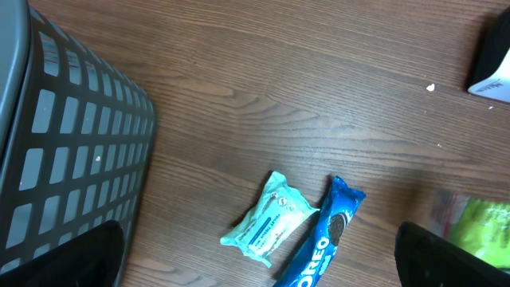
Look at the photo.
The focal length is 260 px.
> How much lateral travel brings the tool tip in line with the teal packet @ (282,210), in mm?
36 right
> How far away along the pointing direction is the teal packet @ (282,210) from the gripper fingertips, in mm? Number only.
209
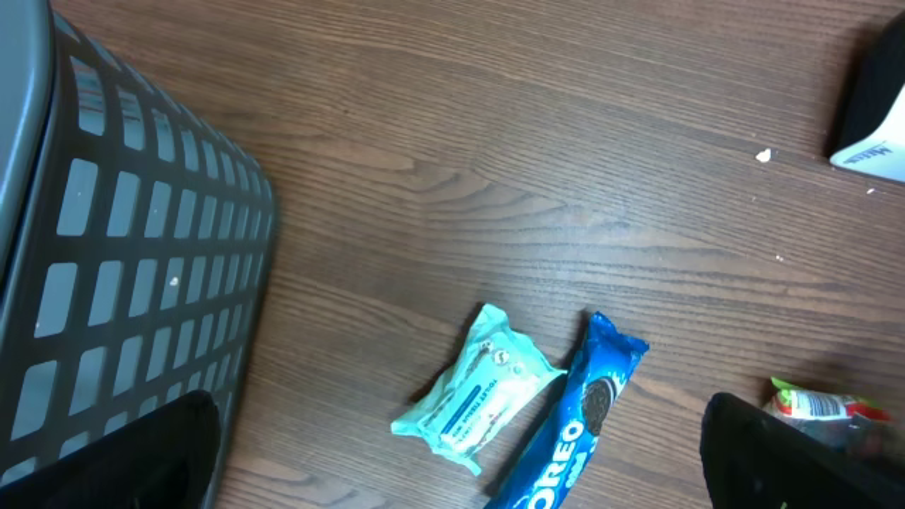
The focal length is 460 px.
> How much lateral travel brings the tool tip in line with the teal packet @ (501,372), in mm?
36 right
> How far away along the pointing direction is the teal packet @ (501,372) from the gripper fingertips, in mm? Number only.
210
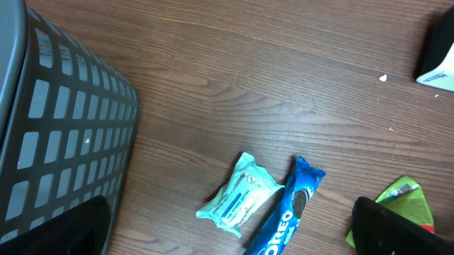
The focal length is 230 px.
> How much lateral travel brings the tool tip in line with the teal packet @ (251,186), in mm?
36 right
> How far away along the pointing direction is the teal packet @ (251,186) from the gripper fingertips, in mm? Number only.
210
